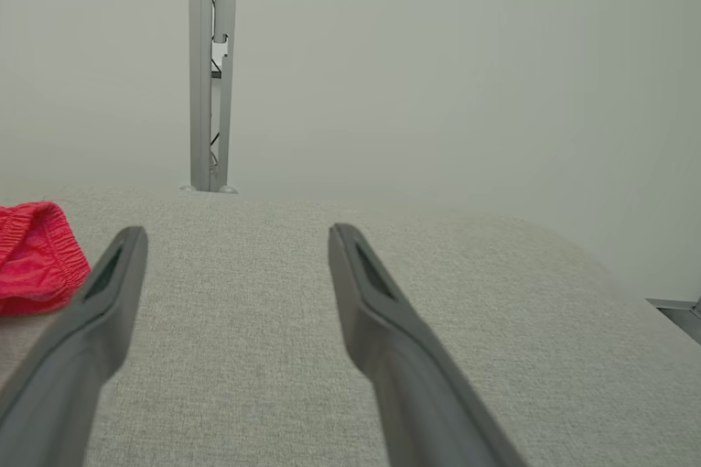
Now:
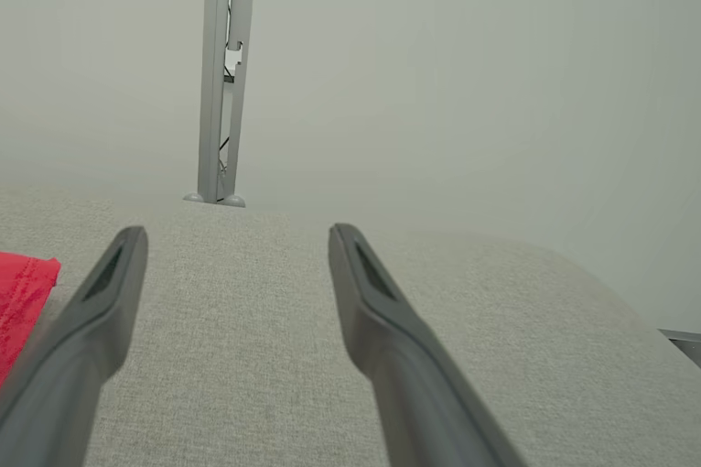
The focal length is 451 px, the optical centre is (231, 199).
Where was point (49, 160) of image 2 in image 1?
[44, 159]
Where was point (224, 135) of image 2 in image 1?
[214, 130]
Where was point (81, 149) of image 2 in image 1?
[75, 147]
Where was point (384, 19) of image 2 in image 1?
[365, 7]
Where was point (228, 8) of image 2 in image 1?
[212, 1]
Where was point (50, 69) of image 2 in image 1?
[41, 69]
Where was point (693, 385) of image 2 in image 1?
[663, 337]
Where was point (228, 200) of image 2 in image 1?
[221, 190]
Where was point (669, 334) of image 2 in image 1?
[657, 303]
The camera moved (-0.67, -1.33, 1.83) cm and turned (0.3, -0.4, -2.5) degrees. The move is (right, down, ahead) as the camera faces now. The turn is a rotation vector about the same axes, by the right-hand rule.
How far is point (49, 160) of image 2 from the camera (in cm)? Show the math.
Same point in image 1: (44, 159)
Lens distortion: small
Without the rotation = (44, 159) rotated by (-0.3, 0.4, 2.5) degrees = (50, 153)
Shift in y = 153 - 160 = -7 px, too small to triangulate
Depth ≈ 79.6 cm
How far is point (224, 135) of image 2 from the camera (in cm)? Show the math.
Same point in image 1: (214, 130)
Lens distortion: small
Without the rotation = (214, 130) rotated by (-0.3, 0.4, 2.5) degrees = (220, 132)
Shift in x = 220 - 224 = -4 px, too small to triangulate
Depth ≈ 77.2 cm
